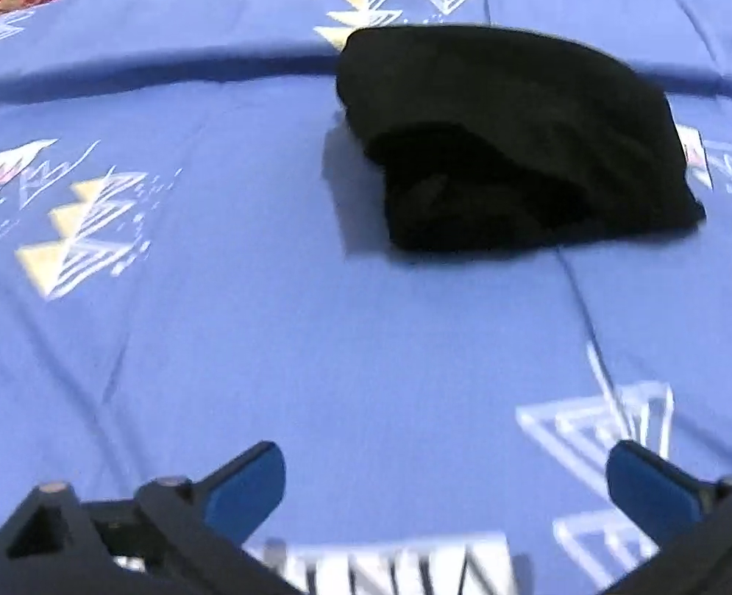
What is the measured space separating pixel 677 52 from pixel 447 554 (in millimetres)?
543

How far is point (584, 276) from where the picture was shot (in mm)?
302

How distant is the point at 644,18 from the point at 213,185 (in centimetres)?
47.8

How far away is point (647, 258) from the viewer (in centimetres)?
30.8

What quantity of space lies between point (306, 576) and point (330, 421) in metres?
0.073

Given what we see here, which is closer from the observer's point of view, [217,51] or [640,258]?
[640,258]

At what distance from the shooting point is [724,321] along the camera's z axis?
0.882 feet

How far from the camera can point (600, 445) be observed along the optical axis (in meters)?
0.226

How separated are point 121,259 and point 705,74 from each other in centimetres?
57.1

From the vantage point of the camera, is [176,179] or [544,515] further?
[176,179]

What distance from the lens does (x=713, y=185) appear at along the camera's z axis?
1.202ft

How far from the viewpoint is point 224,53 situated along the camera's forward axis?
484 millimetres

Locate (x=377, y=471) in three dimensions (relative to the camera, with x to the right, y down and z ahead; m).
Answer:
(0.003, 0.074, 0.226)

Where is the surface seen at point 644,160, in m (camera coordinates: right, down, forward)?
(0.173, -0.089, 0.306)

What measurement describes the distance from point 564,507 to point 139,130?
0.433 m

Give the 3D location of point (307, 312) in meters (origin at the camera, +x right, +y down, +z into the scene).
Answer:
(-0.031, 0.008, 0.291)

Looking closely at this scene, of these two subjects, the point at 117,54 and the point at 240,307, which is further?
the point at 117,54

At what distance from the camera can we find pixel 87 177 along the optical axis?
38.7 centimetres

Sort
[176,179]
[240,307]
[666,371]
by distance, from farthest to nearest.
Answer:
[176,179] > [240,307] > [666,371]

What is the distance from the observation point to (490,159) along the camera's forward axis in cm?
27.9

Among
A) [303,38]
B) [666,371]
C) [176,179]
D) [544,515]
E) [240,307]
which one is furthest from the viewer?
[303,38]

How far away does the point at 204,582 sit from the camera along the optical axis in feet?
0.222

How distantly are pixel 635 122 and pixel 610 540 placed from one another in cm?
25.7
